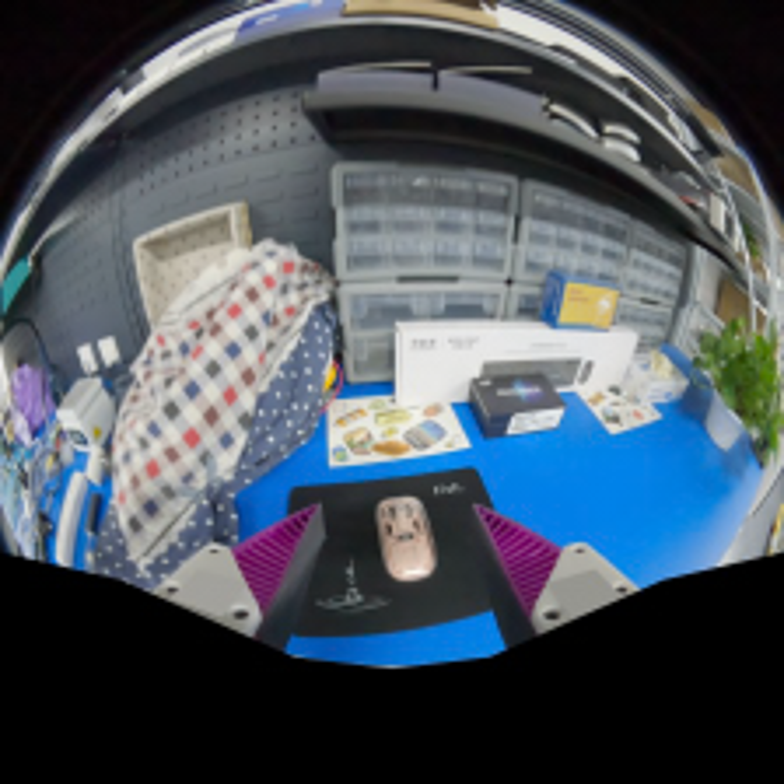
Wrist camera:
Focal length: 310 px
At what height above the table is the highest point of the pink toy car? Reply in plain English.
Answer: It reaches 25 mm.
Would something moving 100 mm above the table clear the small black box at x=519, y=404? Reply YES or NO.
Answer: YES
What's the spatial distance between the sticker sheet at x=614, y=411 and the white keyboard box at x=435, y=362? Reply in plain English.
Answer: It comes to 401 mm.
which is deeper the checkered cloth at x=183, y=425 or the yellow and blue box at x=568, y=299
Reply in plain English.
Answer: The yellow and blue box is deeper.
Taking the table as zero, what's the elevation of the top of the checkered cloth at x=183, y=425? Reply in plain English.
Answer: Its top is 259 mm up.
